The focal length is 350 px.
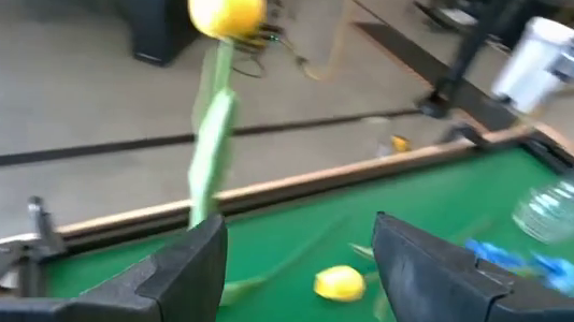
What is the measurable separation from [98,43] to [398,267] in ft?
8.697

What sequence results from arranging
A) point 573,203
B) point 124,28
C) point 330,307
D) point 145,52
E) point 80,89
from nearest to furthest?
point 330,307 → point 573,203 → point 80,89 → point 145,52 → point 124,28

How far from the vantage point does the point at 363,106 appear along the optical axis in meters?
2.424

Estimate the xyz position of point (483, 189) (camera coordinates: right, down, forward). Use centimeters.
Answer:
(32.7, 4.8, 59.3)

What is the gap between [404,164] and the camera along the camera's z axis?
0.574 meters

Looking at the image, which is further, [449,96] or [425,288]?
[449,96]

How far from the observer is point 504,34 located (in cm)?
383.6

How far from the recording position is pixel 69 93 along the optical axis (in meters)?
1.821

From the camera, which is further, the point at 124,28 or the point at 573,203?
the point at 124,28

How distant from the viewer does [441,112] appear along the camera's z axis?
2.565 m

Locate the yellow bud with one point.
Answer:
(227,1)

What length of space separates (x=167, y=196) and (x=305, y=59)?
1734 millimetres

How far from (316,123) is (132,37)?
4.135 feet

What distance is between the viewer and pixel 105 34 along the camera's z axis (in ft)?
7.753

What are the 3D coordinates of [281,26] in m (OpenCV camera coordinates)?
(-0.057, -1.206, 3.131)

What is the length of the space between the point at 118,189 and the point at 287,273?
1267 mm

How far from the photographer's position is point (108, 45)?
226.2 cm

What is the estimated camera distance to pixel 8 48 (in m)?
1.996
